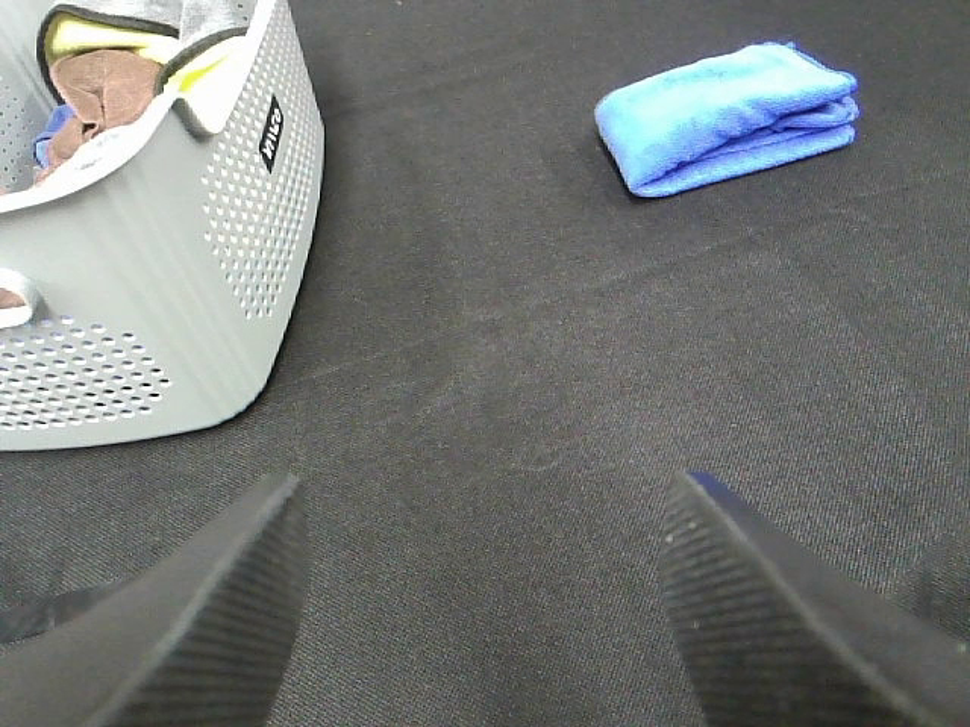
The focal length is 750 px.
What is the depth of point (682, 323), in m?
0.467
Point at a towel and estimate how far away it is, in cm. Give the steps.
Position in the image: (729, 117)
Opposite edges: (713, 58), (747, 174)
Size in the image = √((747 − 713)² + (174 − 58)²) = 121 px
True size ≈ 8.6 cm
Distance from the camera = focal length × true size / size in the image = 750 × 8.6 / 121 = 53.3 cm
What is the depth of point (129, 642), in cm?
7.2
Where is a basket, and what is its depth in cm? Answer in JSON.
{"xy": [196, 288], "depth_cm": 38.7}
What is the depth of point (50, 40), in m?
0.591
